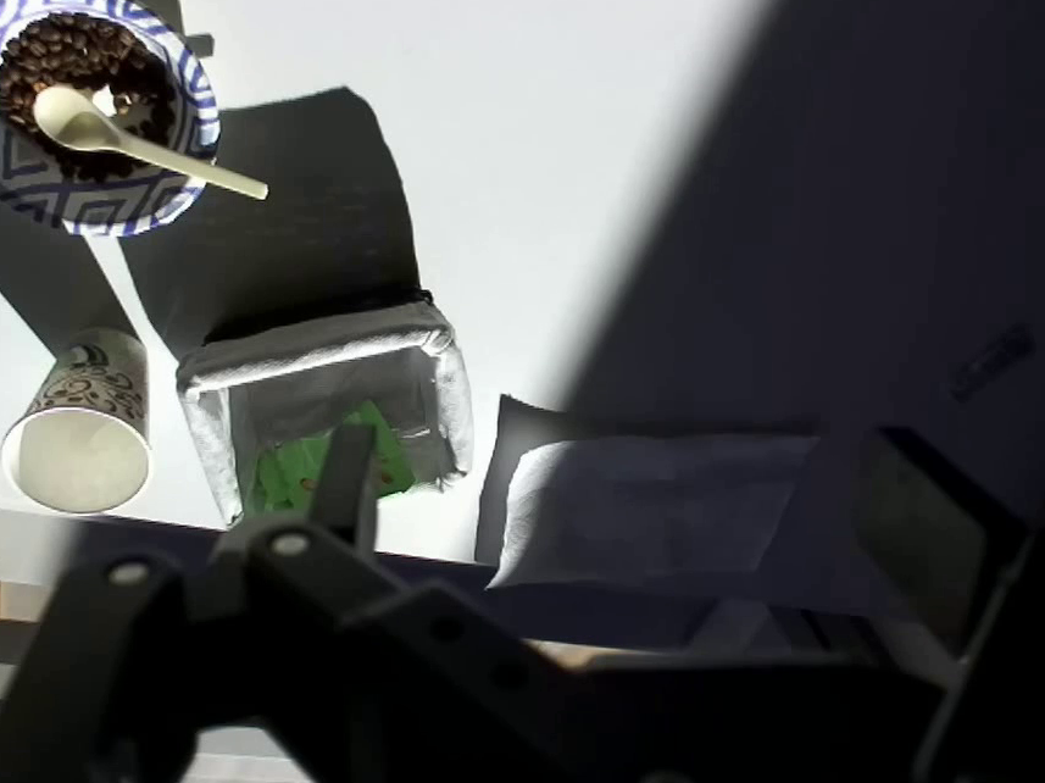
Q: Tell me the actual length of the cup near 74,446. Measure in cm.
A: roughly 11.7 cm
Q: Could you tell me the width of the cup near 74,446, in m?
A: roughly 0.080 m
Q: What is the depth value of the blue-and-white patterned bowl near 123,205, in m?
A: roughly 0.547 m
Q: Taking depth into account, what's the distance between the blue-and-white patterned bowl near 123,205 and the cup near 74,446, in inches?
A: roughly 6.6 in
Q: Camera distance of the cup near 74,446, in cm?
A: roughly 59.9 cm
